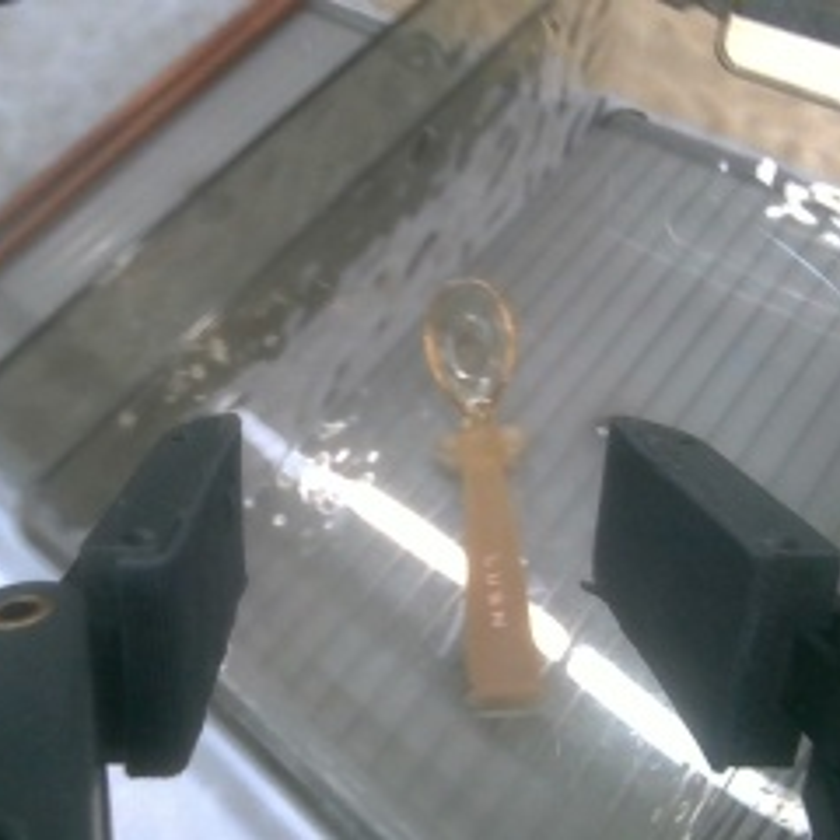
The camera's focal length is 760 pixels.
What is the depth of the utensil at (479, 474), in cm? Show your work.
Real span: about 13.6 cm
Endpoints: (466, 281), (497, 710)
Span in the image = sqrt((497 - 466)^2 + (710 - 281)^2) = 430 px
Depth = focal length * real span / span in the image = 760 * 13.6 / 430 = 24.0 cm
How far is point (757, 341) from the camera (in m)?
0.24
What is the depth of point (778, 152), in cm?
26.9
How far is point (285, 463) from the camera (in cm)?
24.3
